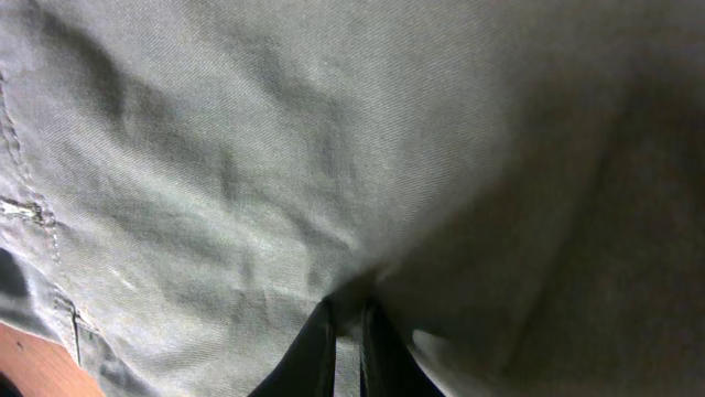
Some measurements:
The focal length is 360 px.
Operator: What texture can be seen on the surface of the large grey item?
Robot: It has a fine diagonal weave with soft wrinkles.
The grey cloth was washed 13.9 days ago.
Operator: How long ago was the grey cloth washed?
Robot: 13.9 days ago
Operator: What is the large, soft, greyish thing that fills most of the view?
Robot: A piece of fabric, possibly a garment
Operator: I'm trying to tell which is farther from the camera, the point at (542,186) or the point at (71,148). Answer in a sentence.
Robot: Of the point at (542,186) and the point at (71,148), the camera is farther from the point at (71,148).
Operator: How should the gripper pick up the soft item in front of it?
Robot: Pinch a fold and lift gently
